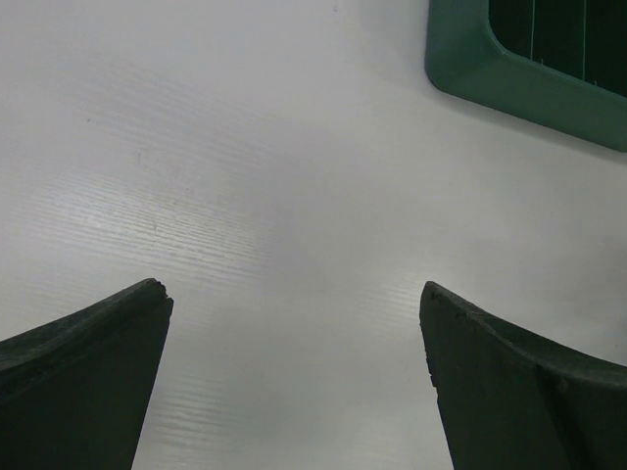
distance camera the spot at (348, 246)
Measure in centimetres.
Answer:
33.9 cm
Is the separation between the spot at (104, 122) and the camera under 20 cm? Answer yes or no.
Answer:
no
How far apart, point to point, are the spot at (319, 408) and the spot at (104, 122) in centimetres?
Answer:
25.4 cm
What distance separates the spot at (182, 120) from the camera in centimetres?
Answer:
30.2 cm
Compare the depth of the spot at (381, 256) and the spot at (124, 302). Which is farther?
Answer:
the spot at (381, 256)
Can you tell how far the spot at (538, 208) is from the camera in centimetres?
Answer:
42.0 cm
